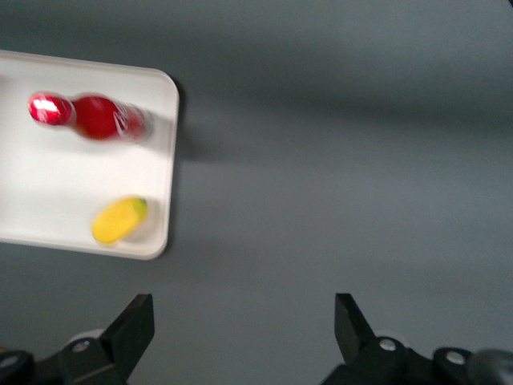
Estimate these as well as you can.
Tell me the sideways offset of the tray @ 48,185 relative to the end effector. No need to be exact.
left: 0.30 m
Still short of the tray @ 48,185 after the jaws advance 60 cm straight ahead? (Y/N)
N
